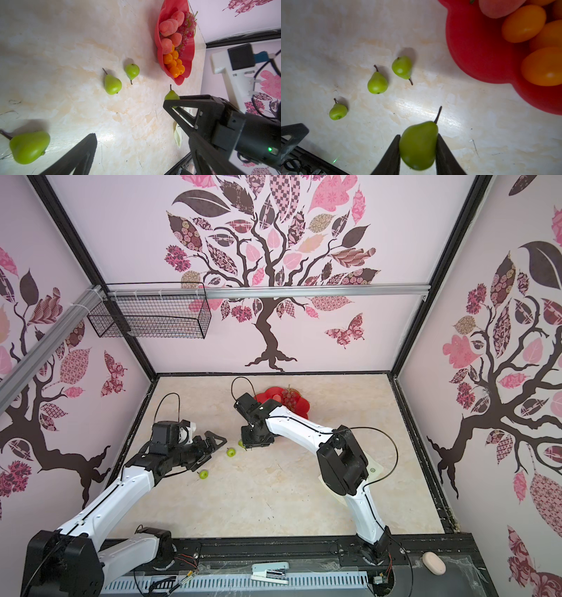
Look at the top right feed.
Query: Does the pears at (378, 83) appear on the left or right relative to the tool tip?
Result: left
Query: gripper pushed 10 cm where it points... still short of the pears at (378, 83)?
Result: no
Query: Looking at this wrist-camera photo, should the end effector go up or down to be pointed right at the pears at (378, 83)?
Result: up
